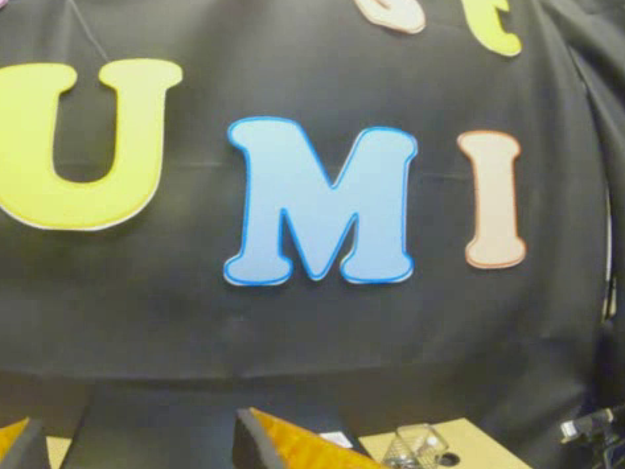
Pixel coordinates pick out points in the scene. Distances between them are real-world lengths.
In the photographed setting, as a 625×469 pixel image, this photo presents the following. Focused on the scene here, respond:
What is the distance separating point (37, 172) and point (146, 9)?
0.416m

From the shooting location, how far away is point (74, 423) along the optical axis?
24.69 inches

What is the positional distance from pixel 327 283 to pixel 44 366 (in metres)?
0.532

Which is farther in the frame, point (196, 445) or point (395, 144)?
point (395, 144)

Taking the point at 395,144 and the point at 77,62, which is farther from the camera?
the point at 395,144

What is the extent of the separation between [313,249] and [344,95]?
12.99 inches

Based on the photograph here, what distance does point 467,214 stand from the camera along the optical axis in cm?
85.8

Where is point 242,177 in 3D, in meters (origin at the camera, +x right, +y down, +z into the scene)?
(-0.116, -0.109, 0.705)

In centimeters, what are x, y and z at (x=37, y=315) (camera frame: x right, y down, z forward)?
(-44.9, 16.1, 58.6)

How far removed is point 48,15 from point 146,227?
521 mm

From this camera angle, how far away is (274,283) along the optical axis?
72.5 cm

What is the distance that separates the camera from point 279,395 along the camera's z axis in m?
0.579

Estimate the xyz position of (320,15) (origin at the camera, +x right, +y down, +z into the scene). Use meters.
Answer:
(0.062, -0.489, 0.760)

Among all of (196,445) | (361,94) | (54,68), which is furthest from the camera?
(361,94)

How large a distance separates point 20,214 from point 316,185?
1.681ft

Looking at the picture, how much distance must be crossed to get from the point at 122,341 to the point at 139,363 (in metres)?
0.057

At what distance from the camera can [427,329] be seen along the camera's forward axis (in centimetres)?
83.5

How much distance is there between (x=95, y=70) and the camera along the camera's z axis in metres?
0.628

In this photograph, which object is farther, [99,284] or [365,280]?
[365,280]

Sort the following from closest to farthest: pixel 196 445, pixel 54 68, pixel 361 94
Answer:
pixel 196 445 → pixel 54 68 → pixel 361 94

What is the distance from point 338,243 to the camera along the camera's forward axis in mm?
766

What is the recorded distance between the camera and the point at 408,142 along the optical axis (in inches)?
31.74

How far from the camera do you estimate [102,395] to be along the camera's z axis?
48.6cm
